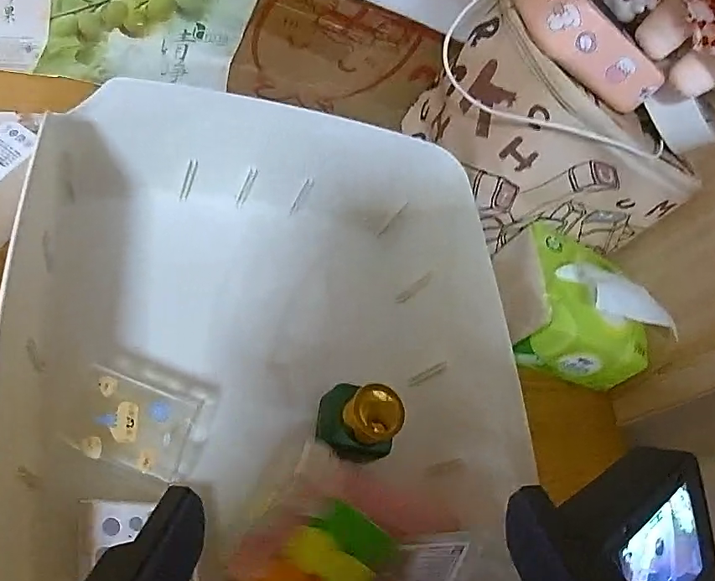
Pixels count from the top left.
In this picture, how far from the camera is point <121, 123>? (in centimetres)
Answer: About 25.5 centimeters
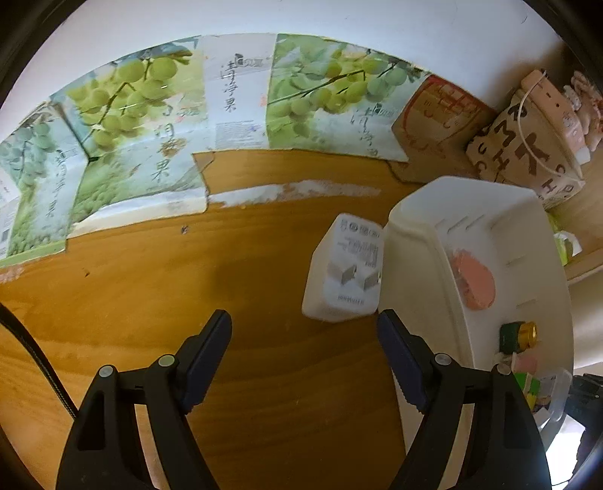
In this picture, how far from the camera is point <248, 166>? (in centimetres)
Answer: About 19.4 centimeters
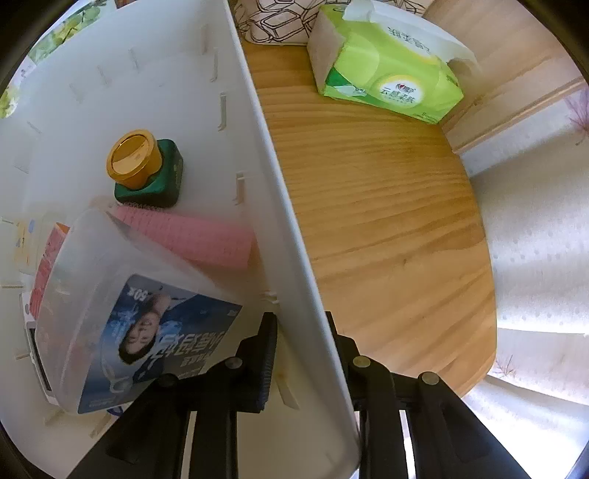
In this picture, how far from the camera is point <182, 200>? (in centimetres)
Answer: About 12.6 centimeters
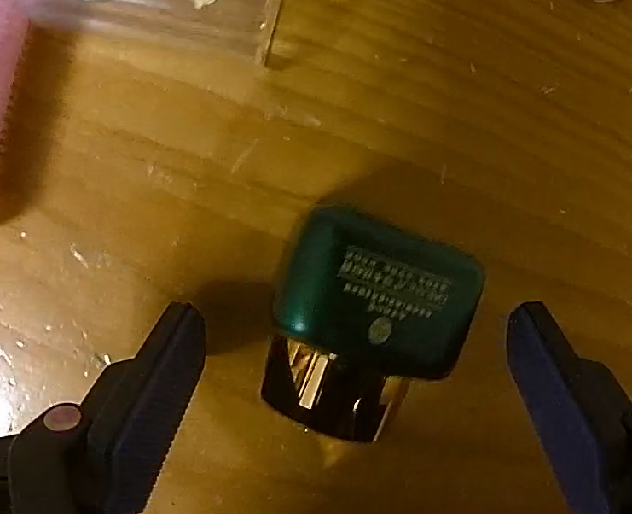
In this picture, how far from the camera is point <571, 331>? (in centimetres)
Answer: About 14.1 centimeters
